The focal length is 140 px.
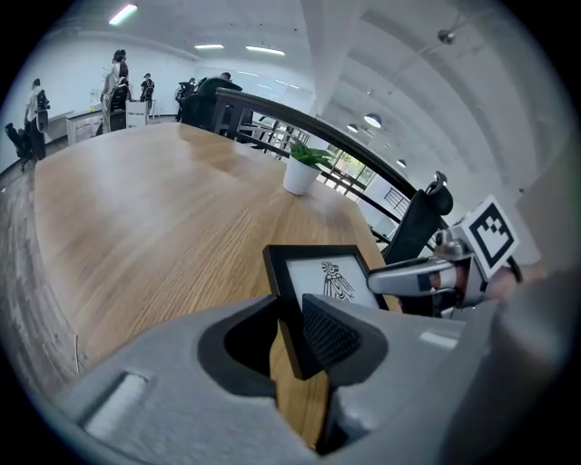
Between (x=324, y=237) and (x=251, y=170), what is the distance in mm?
321

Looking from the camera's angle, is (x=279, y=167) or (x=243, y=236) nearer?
(x=243, y=236)

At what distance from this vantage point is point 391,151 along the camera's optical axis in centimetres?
506.2

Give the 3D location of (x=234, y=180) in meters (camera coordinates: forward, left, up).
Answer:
(0.333, 0.146, 0.128)

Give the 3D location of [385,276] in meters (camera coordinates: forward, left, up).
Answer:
(0.136, -0.110, -0.055)

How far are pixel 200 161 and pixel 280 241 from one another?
34.5cm

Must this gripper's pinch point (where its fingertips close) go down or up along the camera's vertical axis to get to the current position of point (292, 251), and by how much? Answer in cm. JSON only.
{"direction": "up", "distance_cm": 3.1}

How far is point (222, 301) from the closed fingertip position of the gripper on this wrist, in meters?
0.091

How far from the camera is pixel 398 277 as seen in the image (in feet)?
0.400

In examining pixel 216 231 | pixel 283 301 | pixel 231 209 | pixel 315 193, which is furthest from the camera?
pixel 315 193

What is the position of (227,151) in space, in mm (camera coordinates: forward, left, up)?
(478, 253, 313)

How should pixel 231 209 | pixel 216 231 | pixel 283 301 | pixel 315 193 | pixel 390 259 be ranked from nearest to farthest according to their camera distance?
pixel 283 301 < pixel 216 231 < pixel 231 209 < pixel 315 193 < pixel 390 259

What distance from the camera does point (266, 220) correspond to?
27.0 cm

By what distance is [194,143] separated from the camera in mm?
428

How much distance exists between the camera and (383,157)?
5.449 m

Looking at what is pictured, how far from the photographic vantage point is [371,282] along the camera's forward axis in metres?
0.147

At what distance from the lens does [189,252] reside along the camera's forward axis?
15.4 centimetres

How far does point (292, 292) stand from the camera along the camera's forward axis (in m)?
0.114

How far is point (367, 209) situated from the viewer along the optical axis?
5788 mm

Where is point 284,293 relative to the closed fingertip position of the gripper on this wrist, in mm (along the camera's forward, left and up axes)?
(0, 13, -2)

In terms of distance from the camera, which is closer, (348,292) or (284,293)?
(284,293)

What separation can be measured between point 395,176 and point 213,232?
0.930 m

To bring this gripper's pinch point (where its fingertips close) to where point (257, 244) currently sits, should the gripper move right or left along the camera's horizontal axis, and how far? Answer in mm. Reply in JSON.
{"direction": "left", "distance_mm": 61}

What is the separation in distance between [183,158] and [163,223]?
10.92 inches

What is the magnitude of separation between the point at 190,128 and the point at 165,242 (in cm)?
82.9

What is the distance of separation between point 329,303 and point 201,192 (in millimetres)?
290

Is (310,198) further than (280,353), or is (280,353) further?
(310,198)
